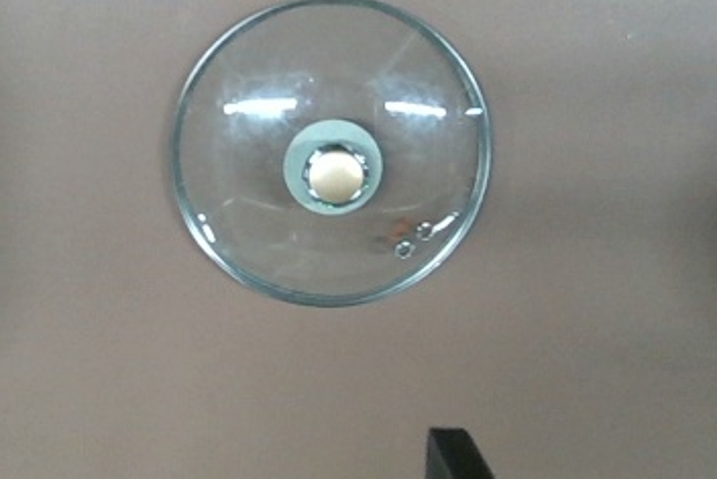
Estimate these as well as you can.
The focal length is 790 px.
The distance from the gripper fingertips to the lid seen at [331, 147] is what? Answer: 398 mm
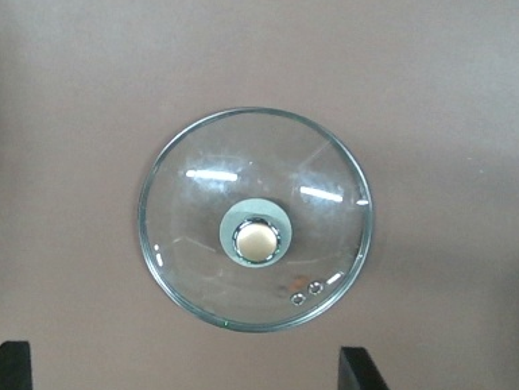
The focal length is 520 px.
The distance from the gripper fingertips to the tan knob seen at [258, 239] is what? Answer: 324 mm
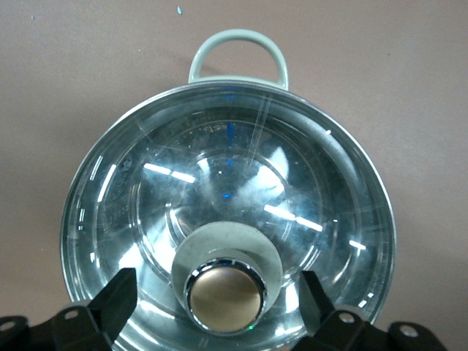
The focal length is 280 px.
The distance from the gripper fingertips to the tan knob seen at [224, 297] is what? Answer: 20 mm
